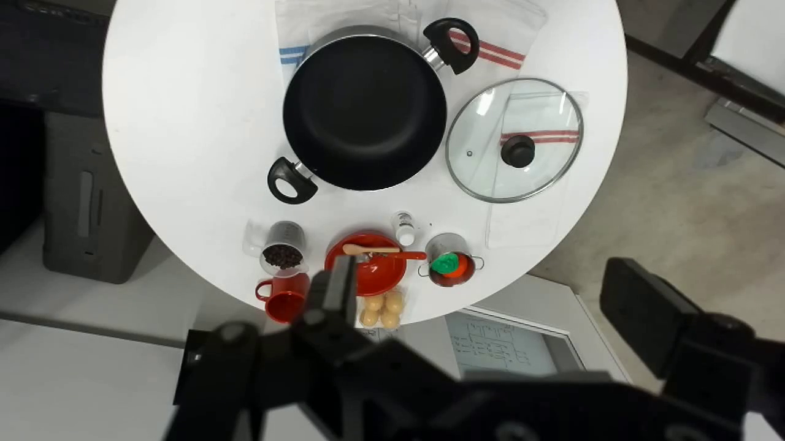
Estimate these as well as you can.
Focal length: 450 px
Planning a pinch grasp: is the dark knob narrower than the 5 in finger gap? Write 1 for yes and 0 for no.
Answer:
1
What's the distance to the dark knob from the camera position?
Answer:
~31.5 in
